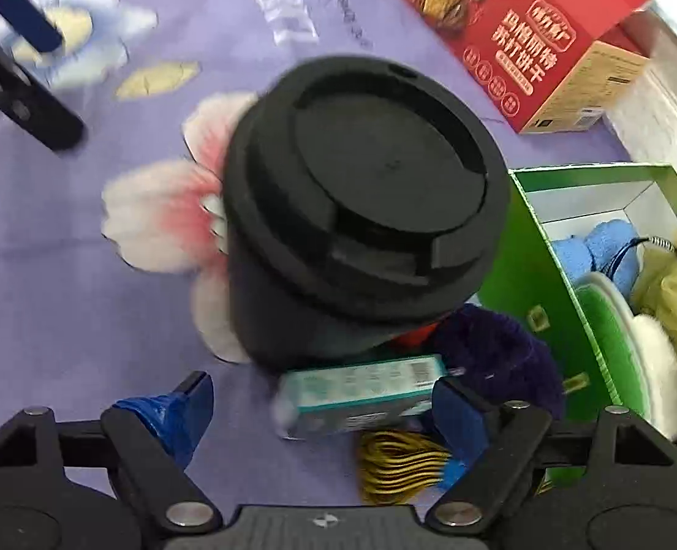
Does point x=404, y=427 appear deeper in the image than point x=341, y=218? True or false? True.
Need depth of point x=236, y=336 from the camera. (Unit: centimetres) Digits only. 20.4
Could you estimate how far point x=266, y=64 is from the camera? (Unit: centimetres) Digits only. 28.7
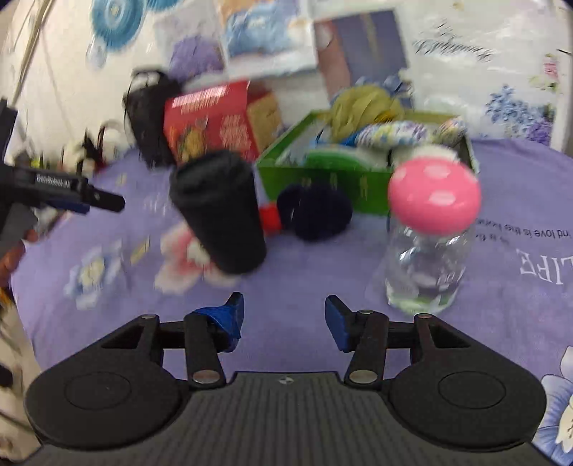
Does point x=476, y=272 appear deeper in the image than point x=509, y=180? True or false? False.
Need depth of point x=105, y=250 from the camera. (Unit: centimetres) Digits only. 37.9
Could you estimate how far point x=165, y=294 is from the camera? (Unit: centimetres) Digits only. 28.1
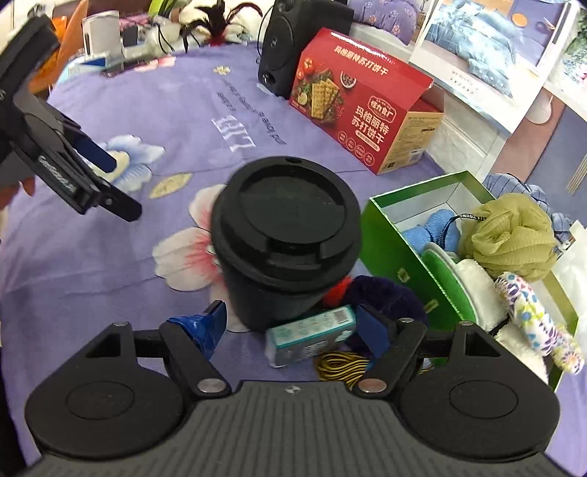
Does point x=402, y=269 appear deeper in the image than point x=215, y=226? True or false? True.
Need depth of point x=423, y=260 from the camera. (Unit: centimetres) Digits only. 21.6
Could you estimate how far point x=489, y=305 is from the camera? (Unit: centimetres) Digits only. 19.6
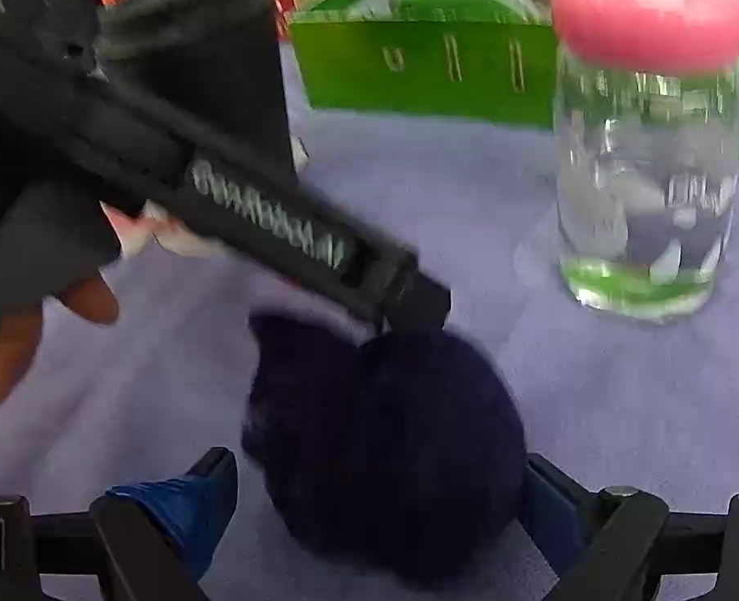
Does point x=79, y=186 appear deeper in the image than point x=643, y=233? True or false? False.
Need depth of point x=28, y=451 from the camera. (Unit: centimetres) Digits only. 20.5
Could you estimate how far point x=256, y=96 is from the camera? (Unit: centimetres) Digits only. 25.2
